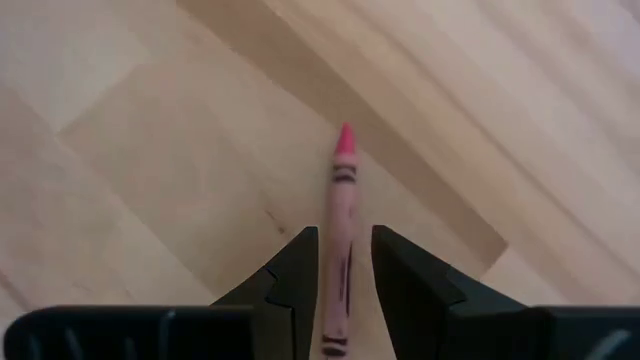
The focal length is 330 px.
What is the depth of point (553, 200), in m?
0.126
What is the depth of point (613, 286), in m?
0.123
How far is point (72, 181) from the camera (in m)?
0.117
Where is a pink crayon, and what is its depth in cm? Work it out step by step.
Position in the image: (343, 235)
Edge pixels: (325, 241), (353, 242)
Span in the image = sqrt((353 - 325)^2 + (242 - 241)^2) = 28 px
Physical span ≈ 1.0 cm
Depth = focal length * physical span / span in the image = 330 * 1.0 / 28 = 11.8 cm
